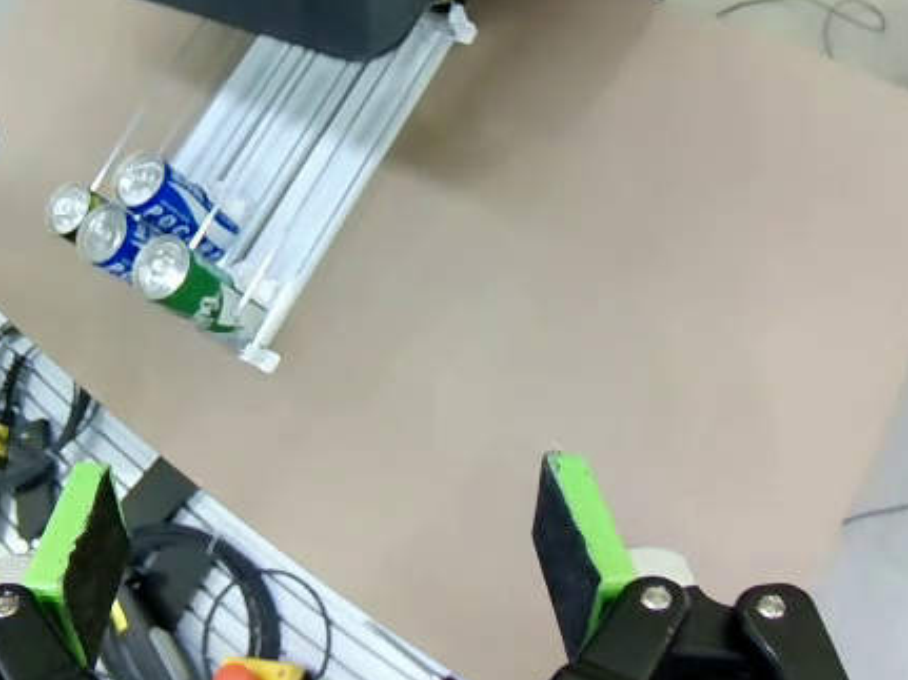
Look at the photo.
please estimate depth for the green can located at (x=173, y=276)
The green can located at (x=173, y=276) sits about 0.559 m away.

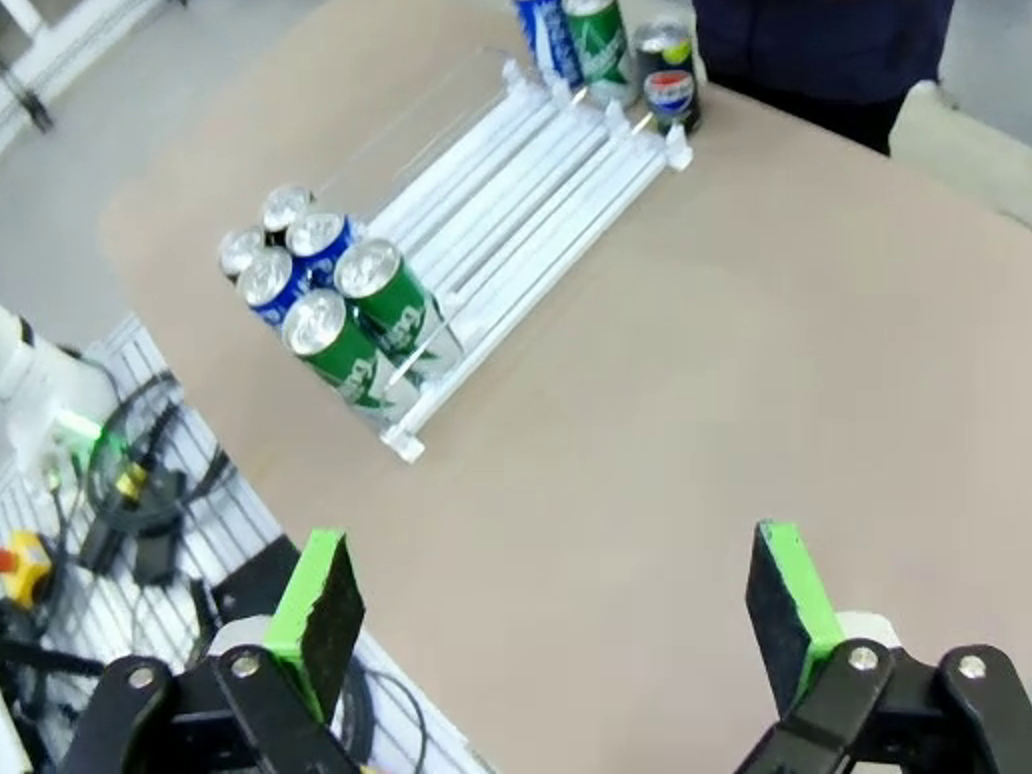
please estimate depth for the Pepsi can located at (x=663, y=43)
The Pepsi can located at (x=663, y=43) sits about 0.600 m away.

